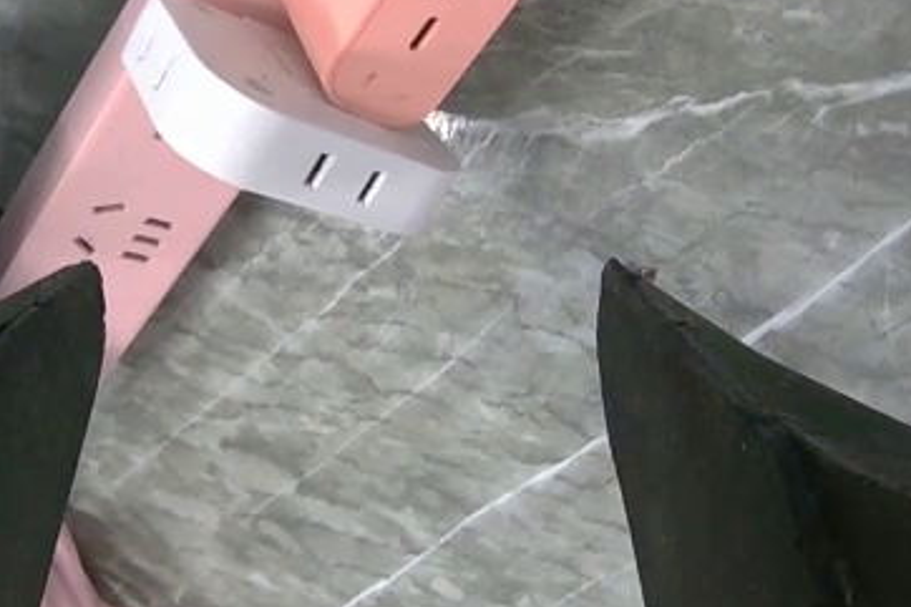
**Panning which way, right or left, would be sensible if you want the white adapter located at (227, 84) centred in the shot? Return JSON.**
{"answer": "left"}

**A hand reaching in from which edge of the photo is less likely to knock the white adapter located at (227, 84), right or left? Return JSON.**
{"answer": "right"}

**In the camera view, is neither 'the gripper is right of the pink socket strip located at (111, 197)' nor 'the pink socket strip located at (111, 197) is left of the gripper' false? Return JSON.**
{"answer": "yes"}

